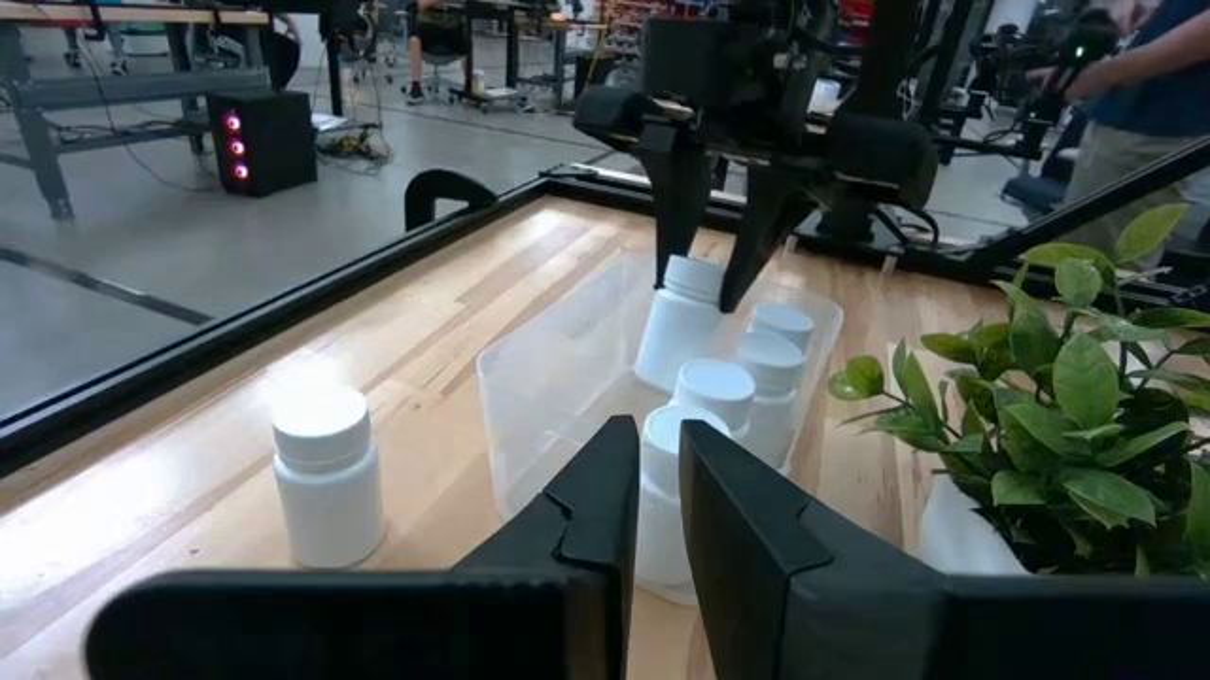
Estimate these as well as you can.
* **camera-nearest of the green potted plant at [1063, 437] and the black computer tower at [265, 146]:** the green potted plant
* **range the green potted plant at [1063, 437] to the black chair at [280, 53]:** 4213 mm
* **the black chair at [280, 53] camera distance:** 3469 mm
